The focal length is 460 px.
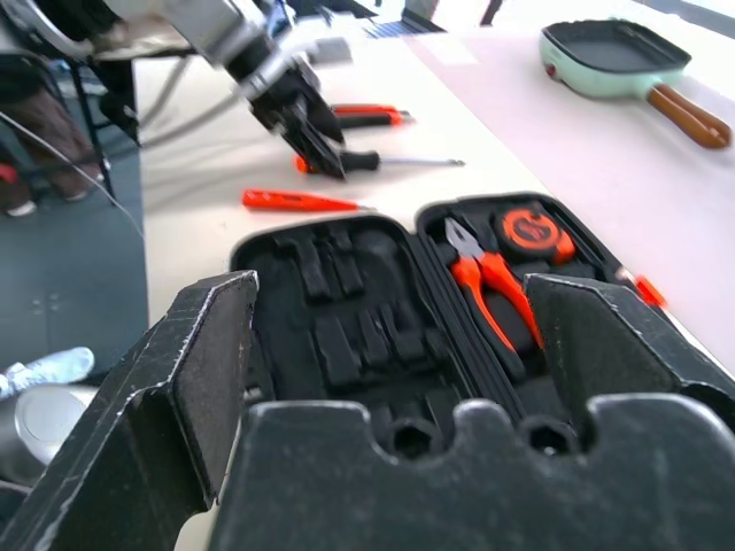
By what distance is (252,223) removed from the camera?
0.415 metres

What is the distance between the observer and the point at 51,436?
0.362 metres

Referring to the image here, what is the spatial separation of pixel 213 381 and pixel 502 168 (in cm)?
46.9

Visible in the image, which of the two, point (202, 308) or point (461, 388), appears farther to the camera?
point (461, 388)

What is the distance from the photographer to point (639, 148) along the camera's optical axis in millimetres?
525

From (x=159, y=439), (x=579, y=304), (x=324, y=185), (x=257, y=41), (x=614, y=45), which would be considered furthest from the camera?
(x=614, y=45)

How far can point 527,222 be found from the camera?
38.3 cm

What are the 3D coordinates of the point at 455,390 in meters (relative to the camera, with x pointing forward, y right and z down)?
(0.286, 0.058, 0.075)

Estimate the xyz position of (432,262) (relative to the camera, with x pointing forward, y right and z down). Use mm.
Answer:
(346, 53, -7)

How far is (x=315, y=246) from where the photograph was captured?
1.193 ft

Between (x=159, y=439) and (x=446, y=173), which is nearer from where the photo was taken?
(x=159, y=439)

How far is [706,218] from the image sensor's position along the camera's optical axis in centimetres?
43.7

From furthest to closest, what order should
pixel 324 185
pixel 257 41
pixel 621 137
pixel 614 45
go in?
pixel 614 45 > pixel 621 137 > pixel 324 185 > pixel 257 41

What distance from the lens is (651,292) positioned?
348 millimetres

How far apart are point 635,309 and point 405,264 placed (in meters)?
0.280

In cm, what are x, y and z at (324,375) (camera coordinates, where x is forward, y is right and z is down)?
(29.6, -2.5, 6.8)

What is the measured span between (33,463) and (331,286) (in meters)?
0.257

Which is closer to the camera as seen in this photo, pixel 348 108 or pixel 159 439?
pixel 159 439

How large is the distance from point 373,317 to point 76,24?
33.6 centimetres

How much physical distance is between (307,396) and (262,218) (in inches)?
7.44

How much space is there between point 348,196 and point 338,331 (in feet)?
0.580

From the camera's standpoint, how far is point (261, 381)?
279 millimetres

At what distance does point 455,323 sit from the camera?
31.0cm
